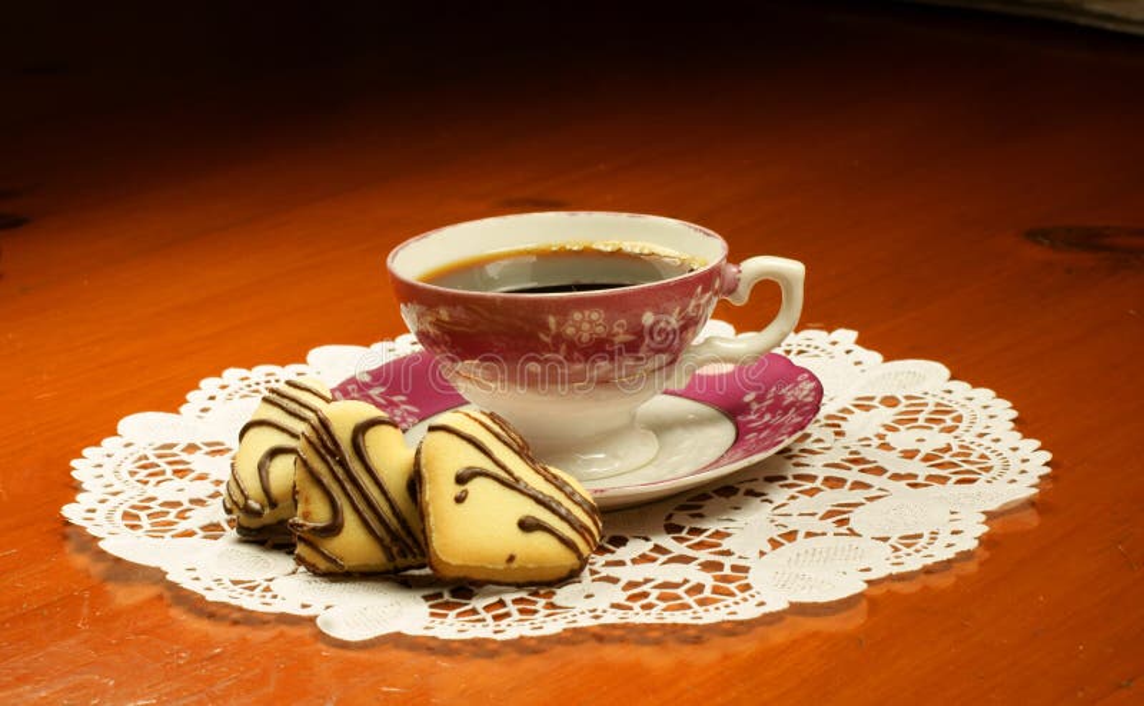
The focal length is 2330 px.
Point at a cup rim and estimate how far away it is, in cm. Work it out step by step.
Location: (556, 293)
Endpoints: (388, 265), (725, 253)
Span in pixels = √((725 − 388)² + (265 − 253)²) = 337 px
Physical span ≈ 9.2 cm
Depth = focal length × physical span ÷ span in pixels = 2330 × 9.2 ÷ 337 = 63.6 cm
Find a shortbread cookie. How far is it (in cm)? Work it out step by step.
Location: (499, 506)
Endpoints: (422, 442), (579, 570)
Span in pixels = √((579 − 422)² + (570 − 442)²) = 203 px
Physical span ≈ 5.1 cm
Depth = focal length × physical span ÷ span in pixels = 2330 × 5.1 ÷ 203 = 58.5 cm
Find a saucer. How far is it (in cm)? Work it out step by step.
Location: (675, 416)
Endpoints: (332, 390), (804, 425)
Span in pixels = √((804 − 332)² + (425 − 390)²) = 473 px
Physical span ≈ 13.9 cm
Depth = focal length × physical span ÷ span in pixels = 2330 × 13.9 ÷ 473 = 68.5 cm
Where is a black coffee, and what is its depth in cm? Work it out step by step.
Location: (558, 270)
Endpoints: (421, 279), (692, 265)
Span in pixels = √((692 − 421)² + (279 − 265)²) = 271 px
Physical span ≈ 7.9 cm
Depth = focal length × physical span ÷ span in pixels = 2330 × 7.9 ÷ 271 = 67.9 cm
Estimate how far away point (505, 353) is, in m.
0.63
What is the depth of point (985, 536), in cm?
60.7
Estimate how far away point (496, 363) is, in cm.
63.2
